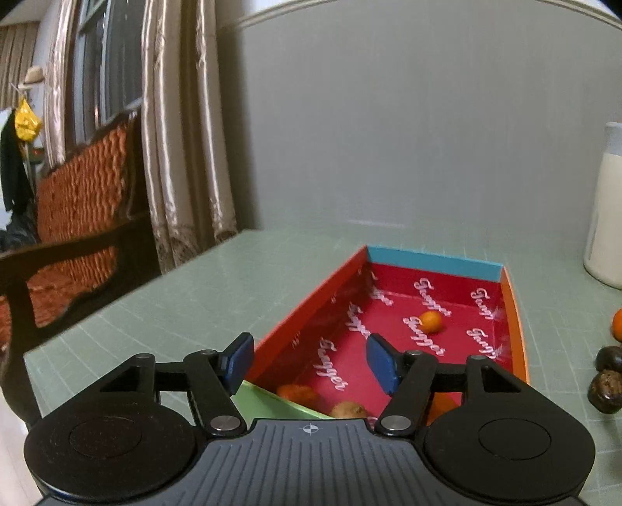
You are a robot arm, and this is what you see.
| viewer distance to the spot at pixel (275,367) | 0.203 metres |
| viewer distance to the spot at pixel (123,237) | 0.642 metres |
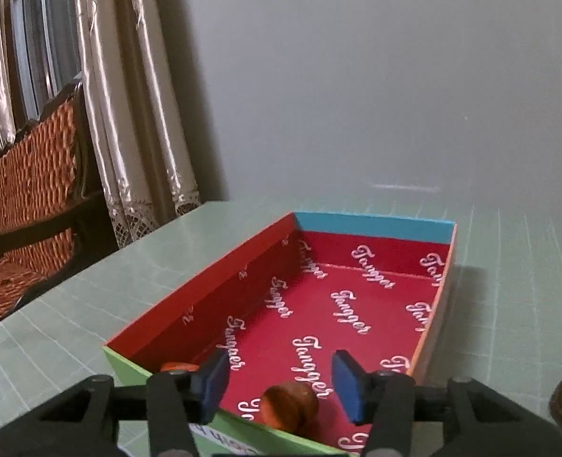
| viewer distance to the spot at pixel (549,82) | 0.367 metres |
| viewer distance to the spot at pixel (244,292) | 0.315 metres |
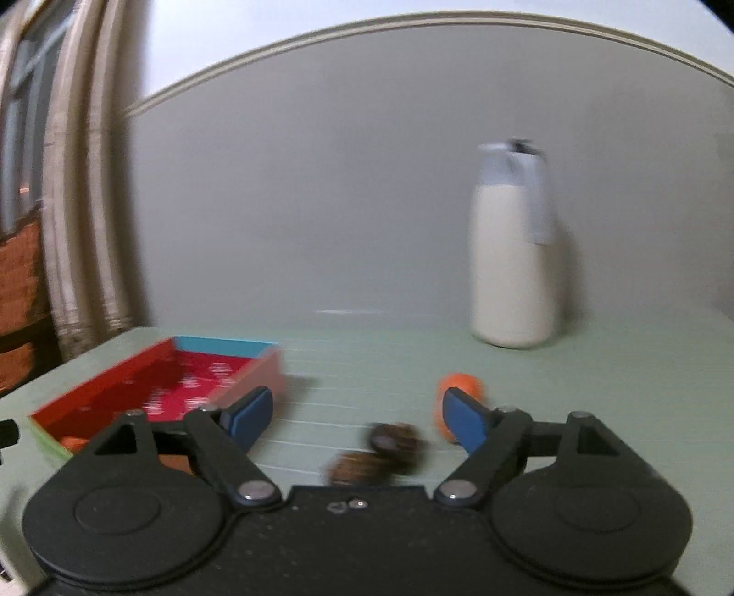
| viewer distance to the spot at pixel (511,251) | 0.394 metres |
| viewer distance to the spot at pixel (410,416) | 0.318 metres |
